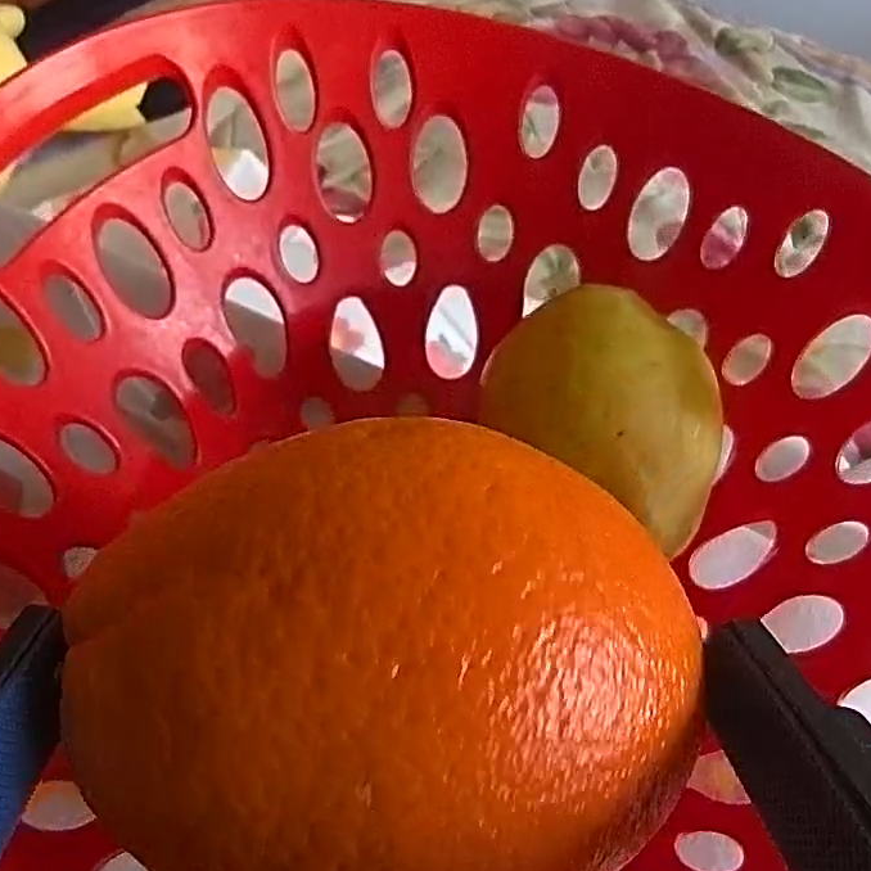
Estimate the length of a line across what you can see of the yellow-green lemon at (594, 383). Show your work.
True span: about 5.7 cm
Edges: (516, 327), (718, 472)
Apparent span = sqrt((718 - 516)^2 + (472 - 327)^2) = 249 px
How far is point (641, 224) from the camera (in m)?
0.21
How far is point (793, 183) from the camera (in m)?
0.18
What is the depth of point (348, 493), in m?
0.09
